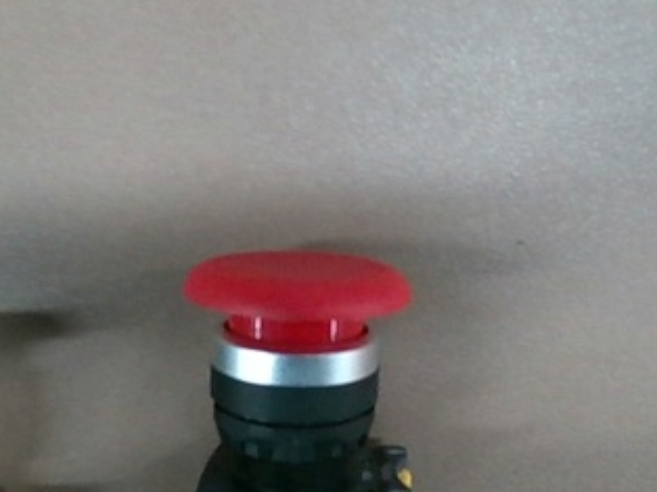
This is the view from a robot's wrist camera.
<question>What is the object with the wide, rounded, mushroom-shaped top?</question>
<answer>A push button</answer>
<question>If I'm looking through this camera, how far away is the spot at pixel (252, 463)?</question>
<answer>around 5 inches</answer>
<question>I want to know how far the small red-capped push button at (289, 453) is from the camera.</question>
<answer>around 5 inches</answer>
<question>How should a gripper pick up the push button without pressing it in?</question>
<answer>Grip it gently from the sides of its body and avoid pushing down on the cap.</answer>
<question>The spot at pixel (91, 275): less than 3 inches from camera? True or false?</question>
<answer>false</answer>
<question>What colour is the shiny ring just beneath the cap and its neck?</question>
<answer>Silver</answer>
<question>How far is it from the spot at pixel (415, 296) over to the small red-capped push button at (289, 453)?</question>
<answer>around 2 inches</answer>
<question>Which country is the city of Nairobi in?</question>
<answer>Kenya</answer>
